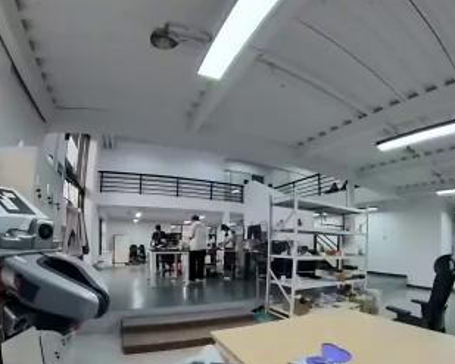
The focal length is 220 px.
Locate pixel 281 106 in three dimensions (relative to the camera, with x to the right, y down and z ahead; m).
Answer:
(0.715, -1.008, 3.020)

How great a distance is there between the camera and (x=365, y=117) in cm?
296.1

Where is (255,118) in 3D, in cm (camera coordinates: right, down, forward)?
(40.3, -92.2, 332.9)

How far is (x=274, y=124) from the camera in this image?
3.483 m

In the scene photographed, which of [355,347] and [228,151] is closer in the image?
[355,347]

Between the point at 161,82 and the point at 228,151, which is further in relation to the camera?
the point at 228,151

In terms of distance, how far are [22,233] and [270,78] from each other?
8.858ft

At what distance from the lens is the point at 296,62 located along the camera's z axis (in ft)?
7.266

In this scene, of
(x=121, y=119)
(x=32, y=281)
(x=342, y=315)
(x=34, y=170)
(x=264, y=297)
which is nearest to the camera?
(x=32, y=281)

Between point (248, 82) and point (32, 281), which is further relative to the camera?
point (248, 82)

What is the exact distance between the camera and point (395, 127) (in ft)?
9.906

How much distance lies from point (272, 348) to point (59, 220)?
2248mm

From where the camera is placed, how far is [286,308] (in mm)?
3008

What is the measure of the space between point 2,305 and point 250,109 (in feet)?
10.580

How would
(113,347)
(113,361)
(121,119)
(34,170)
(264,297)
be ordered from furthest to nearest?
(264,297)
(121,119)
(113,347)
(113,361)
(34,170)

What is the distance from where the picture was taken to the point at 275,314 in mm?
3075

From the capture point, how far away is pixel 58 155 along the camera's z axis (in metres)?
3.080

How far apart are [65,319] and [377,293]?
184.54 inches

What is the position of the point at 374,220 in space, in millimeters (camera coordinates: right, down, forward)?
(4654, 951, 6369)

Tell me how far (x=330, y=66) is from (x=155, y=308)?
140.81 inches

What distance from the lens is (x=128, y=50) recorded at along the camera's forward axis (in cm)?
200.2

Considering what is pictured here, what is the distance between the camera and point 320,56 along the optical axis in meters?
2.116

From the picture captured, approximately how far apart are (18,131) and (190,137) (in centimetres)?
219.5
